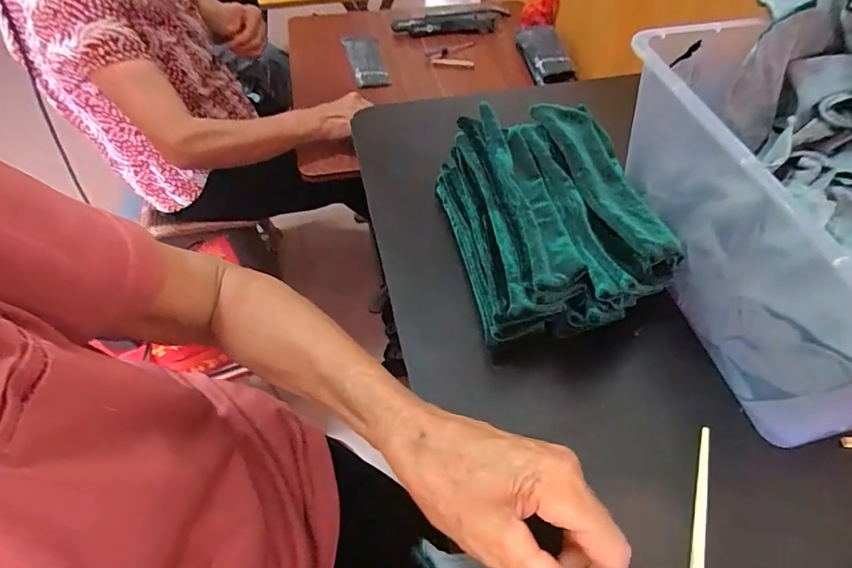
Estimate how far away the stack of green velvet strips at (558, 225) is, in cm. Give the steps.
Edge pixels: (484, 101), (562, 335)
Actual span ≈ 19.3 cm
Apparent span = √((562 − 484)² + (335 − 101)²) = 247 px
Focal length ≈ 470 px
Distance = focal length × actual span ÷ apparent span = 470 × 19.3 ÷ 247 = 36.7 cm
